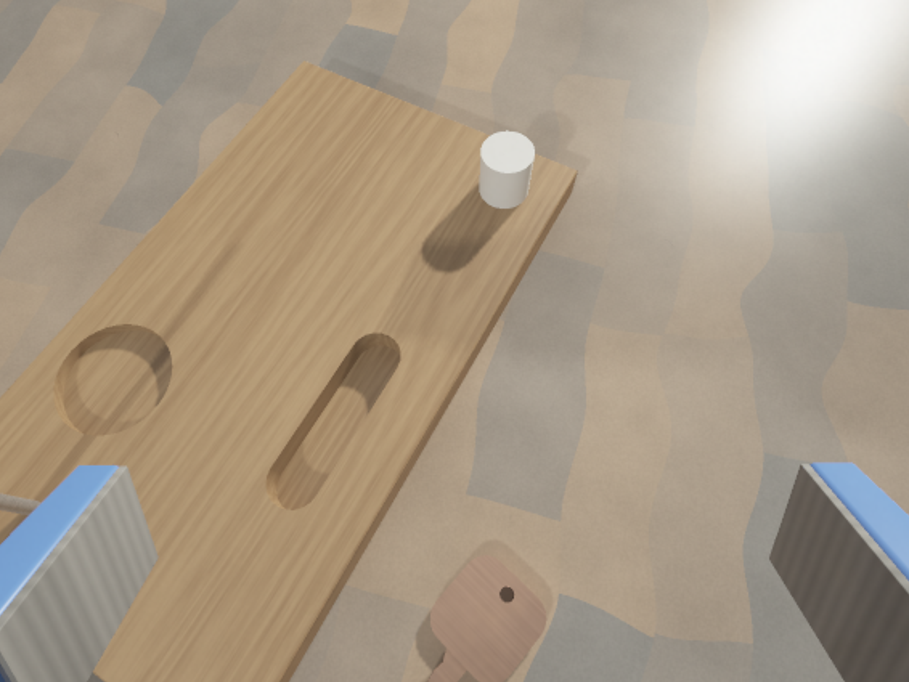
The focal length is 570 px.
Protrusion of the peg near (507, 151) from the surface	0.02 metres
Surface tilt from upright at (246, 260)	90 degrees
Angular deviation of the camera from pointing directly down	23 degrees
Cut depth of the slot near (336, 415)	0.01 metres
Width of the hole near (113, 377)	0.04 metres
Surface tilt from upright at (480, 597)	90 degrees
